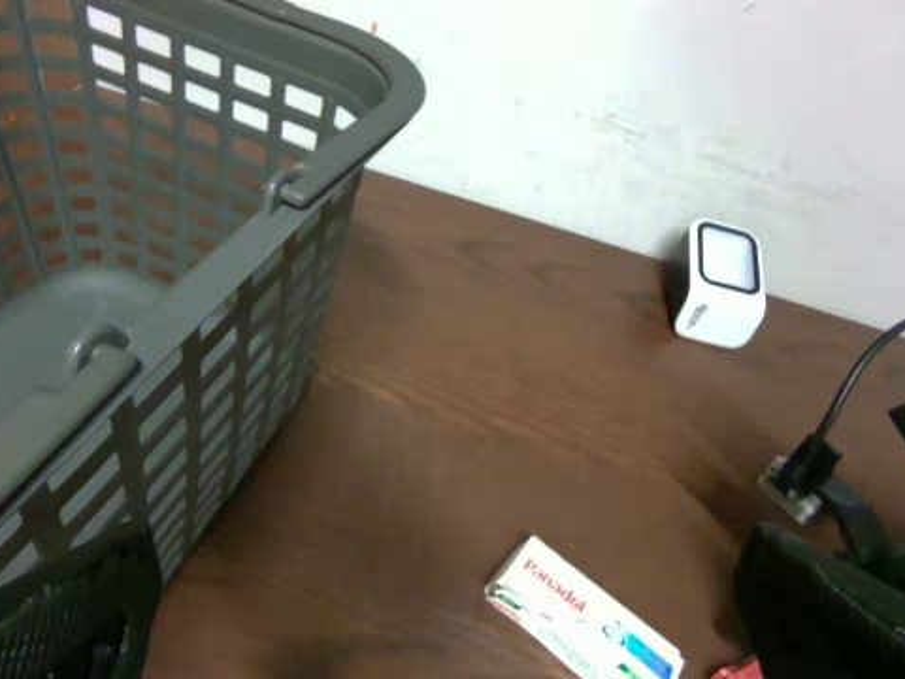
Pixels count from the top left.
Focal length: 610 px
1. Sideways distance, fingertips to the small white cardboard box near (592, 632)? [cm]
right by 9.7 cm
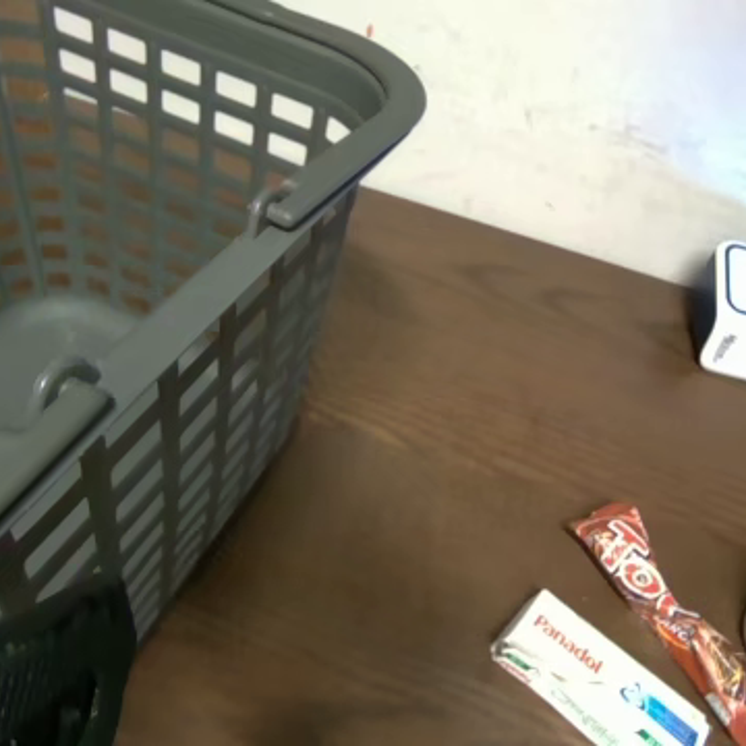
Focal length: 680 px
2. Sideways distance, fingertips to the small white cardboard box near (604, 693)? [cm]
right by 9.4 cm
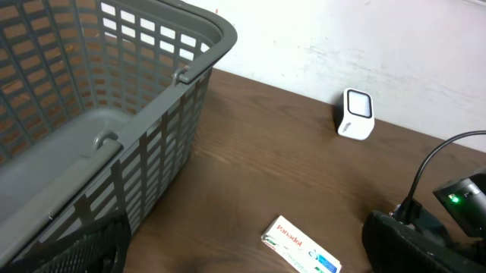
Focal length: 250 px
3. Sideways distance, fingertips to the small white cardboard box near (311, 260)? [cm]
right by 10.7 cm
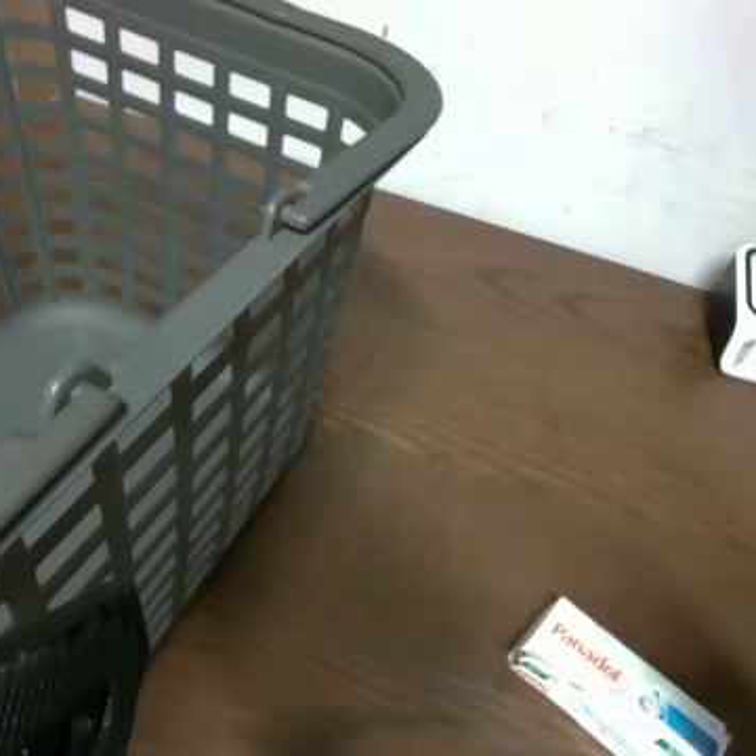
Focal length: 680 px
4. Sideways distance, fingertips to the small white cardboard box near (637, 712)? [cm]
right by 10.1 cm
